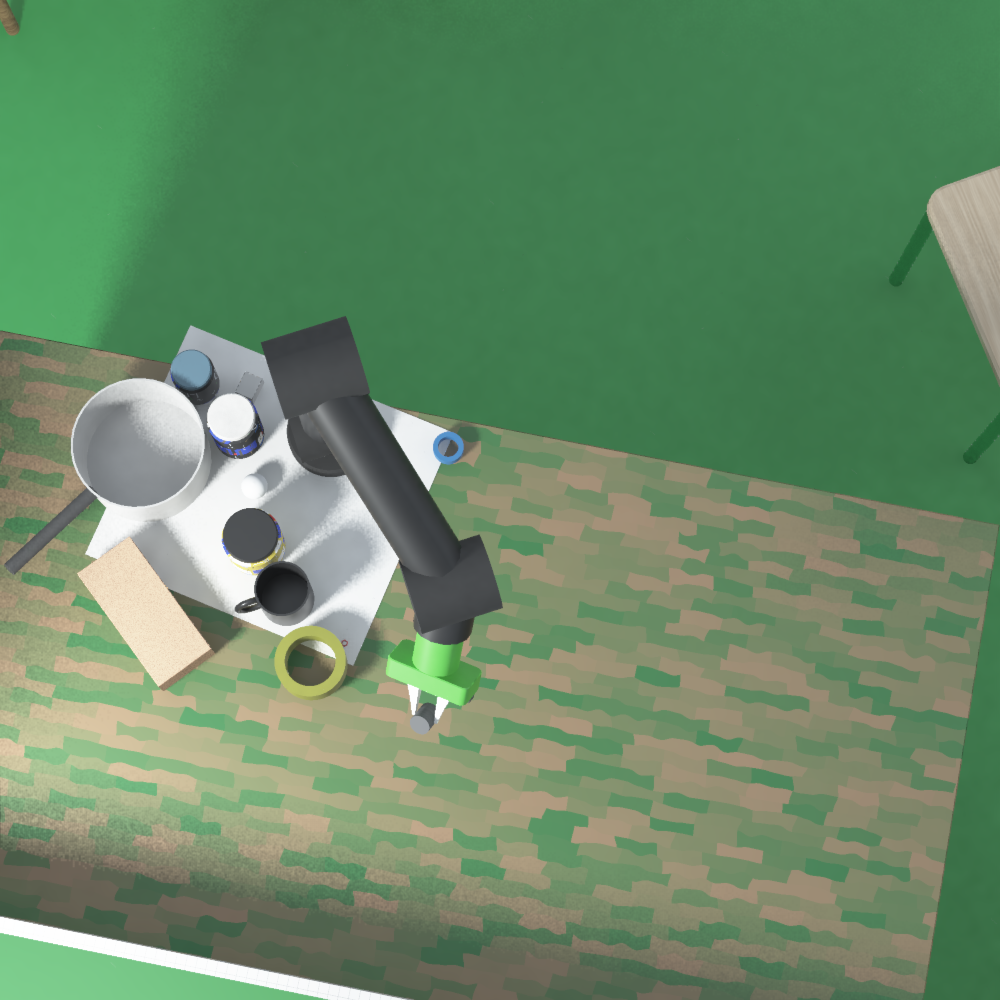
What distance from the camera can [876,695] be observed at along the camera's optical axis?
3.664 metres

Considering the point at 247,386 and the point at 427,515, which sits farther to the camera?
the point at 247,386

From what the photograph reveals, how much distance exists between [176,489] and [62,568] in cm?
21.0

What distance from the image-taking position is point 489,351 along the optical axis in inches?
186.04

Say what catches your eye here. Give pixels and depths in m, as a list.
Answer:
- mug [281,594]: 3.686 m

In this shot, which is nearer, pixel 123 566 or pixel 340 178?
pixel 123 566

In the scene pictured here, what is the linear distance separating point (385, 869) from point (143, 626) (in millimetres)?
511

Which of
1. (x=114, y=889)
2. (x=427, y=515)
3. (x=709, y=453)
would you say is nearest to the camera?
(x=427, y=515)

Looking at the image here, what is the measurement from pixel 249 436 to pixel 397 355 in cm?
112.4

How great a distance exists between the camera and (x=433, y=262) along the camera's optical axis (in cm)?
476.2

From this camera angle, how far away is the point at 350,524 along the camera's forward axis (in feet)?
12.179

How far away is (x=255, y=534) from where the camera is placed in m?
3.604

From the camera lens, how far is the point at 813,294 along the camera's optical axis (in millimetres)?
4752

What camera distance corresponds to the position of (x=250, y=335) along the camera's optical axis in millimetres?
4730

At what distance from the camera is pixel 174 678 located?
3.629 m

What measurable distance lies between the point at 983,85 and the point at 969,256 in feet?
2.274

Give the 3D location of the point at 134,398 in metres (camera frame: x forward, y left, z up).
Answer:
(3.727, 0.562, 0.156)

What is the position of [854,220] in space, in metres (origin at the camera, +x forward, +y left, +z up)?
(4.783, -0.699, 0.551)
